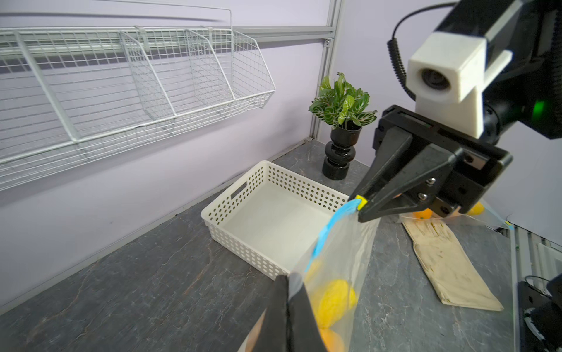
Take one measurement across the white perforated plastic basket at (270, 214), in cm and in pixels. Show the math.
Physical span ≈ 26.5 cm
Edge pixels: (237, 255), (297, 174)
Span in pixels = √((297 − 237)² + (255 − 174)²) = 101 px
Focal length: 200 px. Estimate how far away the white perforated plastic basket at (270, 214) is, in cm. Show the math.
Distance from the camera = focal length × physical span ÷ span in pixels = 200 × 26.5 ÷ 101 = 52.5 cm
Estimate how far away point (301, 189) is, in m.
0.59
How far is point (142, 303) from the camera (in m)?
0.38
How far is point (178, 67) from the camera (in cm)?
42.0
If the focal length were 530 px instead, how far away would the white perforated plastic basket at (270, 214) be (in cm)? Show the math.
Distance from the camera = focal length × physical span ÷ span in pixels = 530 × 26.5 ÷ 101 = 139.1 cm
